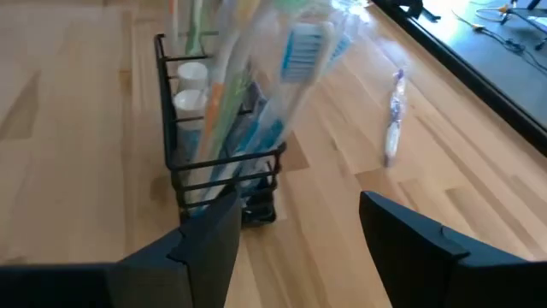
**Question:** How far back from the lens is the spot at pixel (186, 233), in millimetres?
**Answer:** 70

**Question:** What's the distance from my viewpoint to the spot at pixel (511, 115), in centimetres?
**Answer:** 40

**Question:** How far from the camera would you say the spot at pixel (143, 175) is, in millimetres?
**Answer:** 268

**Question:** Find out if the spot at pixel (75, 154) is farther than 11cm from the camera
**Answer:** yep

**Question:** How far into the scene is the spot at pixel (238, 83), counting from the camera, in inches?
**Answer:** 6

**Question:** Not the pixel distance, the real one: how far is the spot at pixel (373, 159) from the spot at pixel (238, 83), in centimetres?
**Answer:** 22

